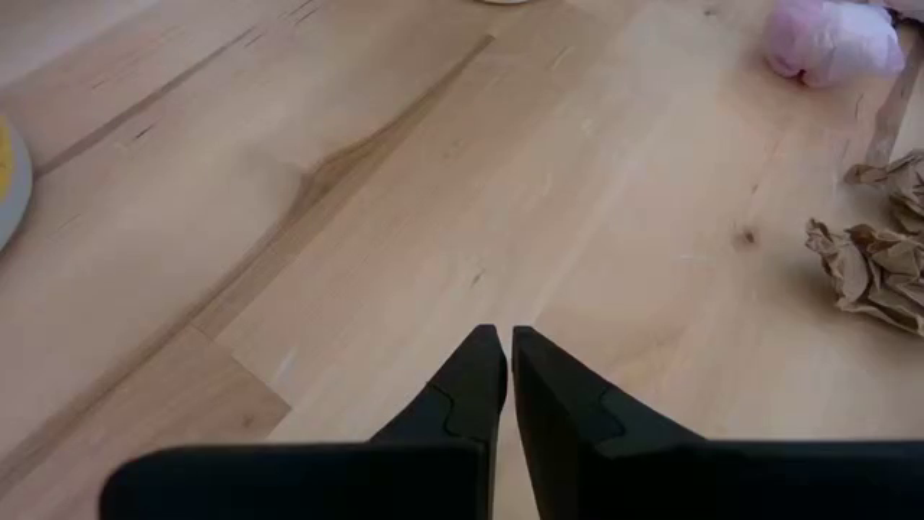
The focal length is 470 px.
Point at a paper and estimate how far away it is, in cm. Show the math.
Position in the image: (871, 259)
Edges: (857, 310), (877, 232)
Span in the image = √((877 - 857)² + (310 - 232)²) = 81 px
Actual span ≈ 2.8 cm
Distance = focal length · actual span / span in the image = 470 · 2.8 / 81 = 16.2 cm
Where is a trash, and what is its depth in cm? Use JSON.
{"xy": [829, 38], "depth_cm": 20.0}
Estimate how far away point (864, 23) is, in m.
0.197
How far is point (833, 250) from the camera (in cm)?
15.7
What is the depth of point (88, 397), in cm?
13.3
